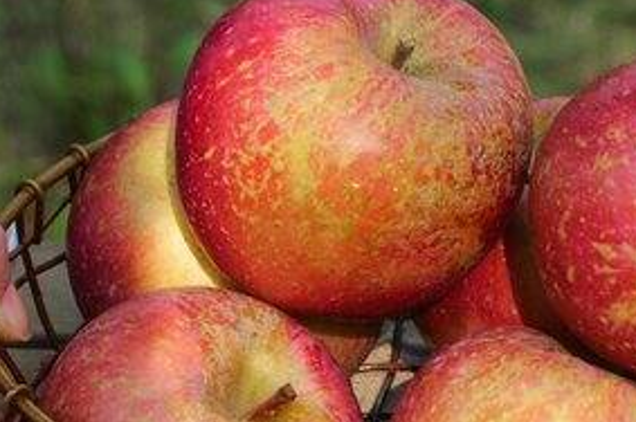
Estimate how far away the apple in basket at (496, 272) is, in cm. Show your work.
Edge pixels: (569, 96), (431, 347)
Physical size ≈ 7.9 cm
Size in pixels = √((569 - 431)² + (347 - 96)²) = 286 px
Focal length ≈ 2740 px
Distance = focal length · physical size / size in pixels = 2740 · 7.9 / 286 = 75.7 cm
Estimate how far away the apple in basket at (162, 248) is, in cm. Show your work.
Edge pixels: (128, 124), (353, 373)
Physical size ≈ 9.3 cm
Size in pixels = √((353 - 128)² + (373 - 124)²) = 336 px
Distance = focal length · physical size / size in pixels = 2740 · 9.3 / 336 = 75.8 cm
